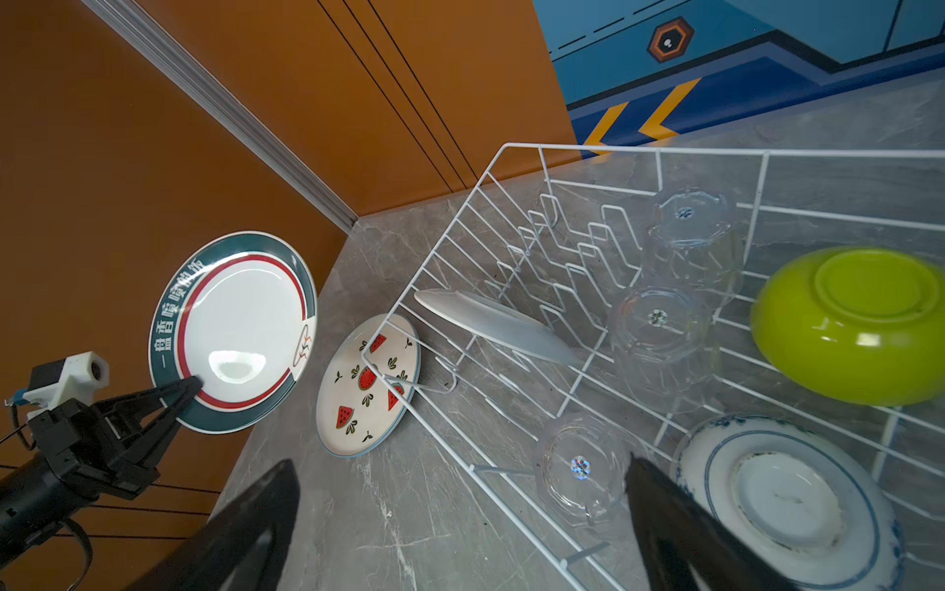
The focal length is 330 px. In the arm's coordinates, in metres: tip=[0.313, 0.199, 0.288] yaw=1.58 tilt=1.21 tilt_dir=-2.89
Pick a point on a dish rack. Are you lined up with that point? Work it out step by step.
Dish rack: at (539, 241)
Going straight down, the gripper lands at: (597, 524)
Offset right in the picture ≈ -0.024 m
Offset up in the picture ≈ 0.335 m
Picture right, in the arm's axes = (cos(yaw), sin(yaw)) = (cos(1.58), sin(1.58)) = (-0.009, 1.000)
Picture up, in the arm's axes = (-sin(yaw), cos(yaw)) = (-1.000, -0.009)
Move = offset right × picture right + offset up × picture up = -0.024 × (-0.009, 1.000) + 0.335 × (-1.000, -0.009) = (-0.335, -0.027) m
Target = tip + move = (0.313, 0.199) + (-0.335, -0.027) = (-0.022, 0.172) m
Length of the move = √((-0.335)² + (-0.027)²) = 0.336 m
Lined up (within 0.02 m)? 0.336 ≥ 0.02, so no
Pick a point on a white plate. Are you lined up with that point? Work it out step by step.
White plate: at (792, 495)
Going straight down, the gripper lands at: (597, 524)
Offset right in the picture ≈ 0.105 m
Offset up in the picture ≈ 0.010 m
Picture right, in the arm's axes = (cos(yaw), sin(yaw)) = (cos(1.58), sin(1.58)) = (-0.009, 1.000)
Picture up, in the arm's axes = (-sin(yaw), cos(yaw)) = (-1.000, -0.009)
Move = offset right × picture right + offset up × picture up = 0.105 × (-0.009, 1.000) + 0.010 × (-1.000, -0.009) = (-0.011, 0.105) m
Target = tip + move = (0.313, 0.199) + (-0.011, 0.105) = (0.302, 0.304) m
Length of the move = √((-0.011)² + 0.105²) = 0.106 m
Lined up (within 0.02 m)? 0.106 ≥ 0.02, so no
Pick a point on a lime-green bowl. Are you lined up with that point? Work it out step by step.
Lime-green bowl: at (848, 311)
Going straight down, the gripper lands at: (597, 524)
Offset right in the picture ≈ 0.177 m
Offset up in the picture ≈ 0.099 m
Picture right, in the arm's axes = (cos(yaw), sin(yaw)) = (cos(1.58), sin(1.58)) = (-0.009, 1.000)
Picture up, in the arm's axes = (-sin(yaw), cos(yaw)) = (-1.000, -0.009)
Move = offset right × picture right + offset up × picture up = 0.177 × (-0.009, 1.000) + 0.099 × (-1.000, -0.009) = (-0.101, 0.176) m
Target = tip + move = (0.313, 0.199) + (-0.101, 0.176) = (0.212, 0.375) m
Length of the move = √((-0.101)² + 0.176²) = 0.203 m
Lined up (within 0.02 m)? 0.203 ≥ 0.02, so no
